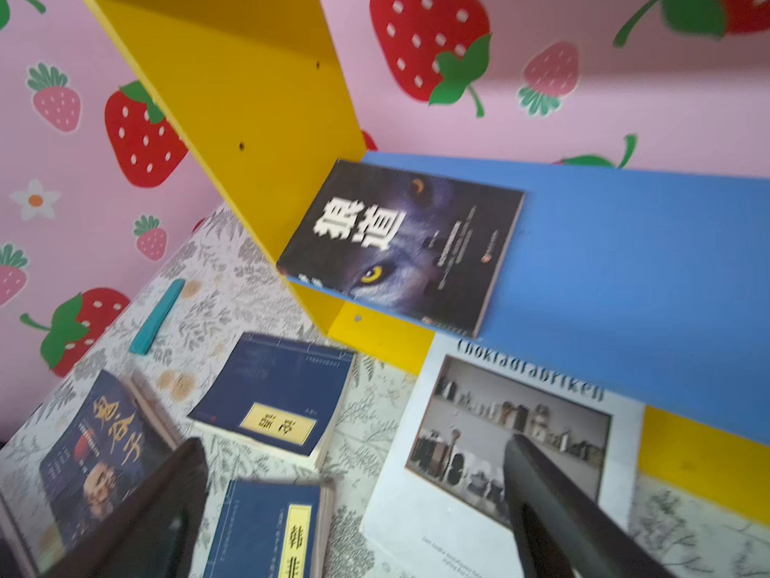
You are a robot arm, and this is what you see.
1. Going sideways from the left border of the picture to the navy book located at 273,520, would the path cross the white book located at 437,516's horizontal position?
No.
2. Suppose a detector swapped the horizontal pixel positions of the white book located at 437,516 and the navy book located at 273,520, with x growing rightward. Would the x-value it gives the navy book located at 273,520 be too large or too small?
Too large.
